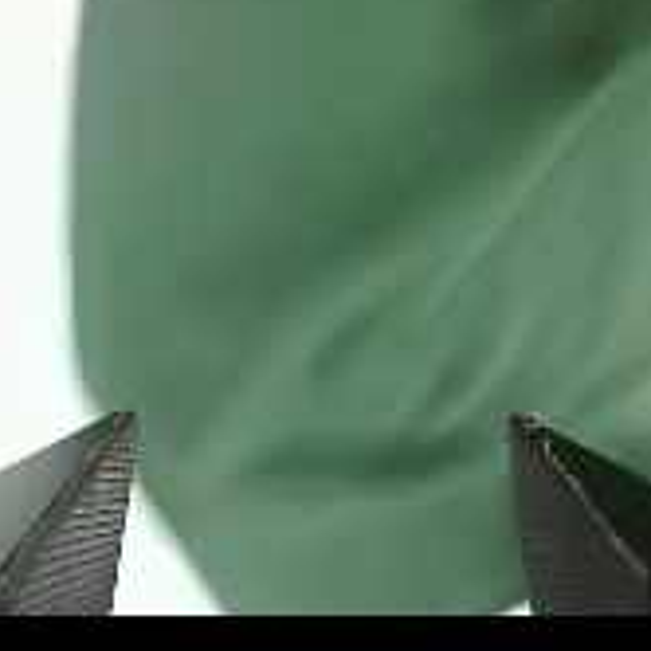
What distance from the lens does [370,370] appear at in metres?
0.305

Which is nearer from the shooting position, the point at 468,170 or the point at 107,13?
the point at 107,13

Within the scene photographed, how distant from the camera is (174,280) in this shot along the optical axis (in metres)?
0.253

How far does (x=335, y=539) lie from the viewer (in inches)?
13.70

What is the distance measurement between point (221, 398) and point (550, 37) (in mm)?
140

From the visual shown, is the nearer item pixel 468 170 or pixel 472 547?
pixel 468 170

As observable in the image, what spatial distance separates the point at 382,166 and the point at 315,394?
0.081 m

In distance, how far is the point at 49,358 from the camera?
9.95 inches

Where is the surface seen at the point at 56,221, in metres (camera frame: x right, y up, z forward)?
(-0.065, 0.025, 0.230)

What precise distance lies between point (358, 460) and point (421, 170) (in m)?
0.113

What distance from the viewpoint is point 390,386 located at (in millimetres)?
312

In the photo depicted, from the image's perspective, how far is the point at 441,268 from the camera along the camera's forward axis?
28.6 cm

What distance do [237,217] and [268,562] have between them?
0.146 m

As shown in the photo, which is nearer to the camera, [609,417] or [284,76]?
[284,76]

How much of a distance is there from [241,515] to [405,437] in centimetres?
6.3

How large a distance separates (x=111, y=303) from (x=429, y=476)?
0.489ft

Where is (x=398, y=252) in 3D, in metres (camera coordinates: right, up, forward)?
(0.021, 0.021, 0.273)

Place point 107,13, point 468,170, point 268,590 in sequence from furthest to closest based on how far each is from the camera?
point 268,590
point 468,170
point 107,13

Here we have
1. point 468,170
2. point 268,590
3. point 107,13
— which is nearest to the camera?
point 107,13

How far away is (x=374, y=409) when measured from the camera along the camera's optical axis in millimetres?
315

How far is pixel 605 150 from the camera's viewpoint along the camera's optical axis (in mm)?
288

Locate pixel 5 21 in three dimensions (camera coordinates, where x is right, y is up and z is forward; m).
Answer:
(-0.068, 0.064, 0.199)

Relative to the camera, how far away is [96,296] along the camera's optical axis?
0.247 meters
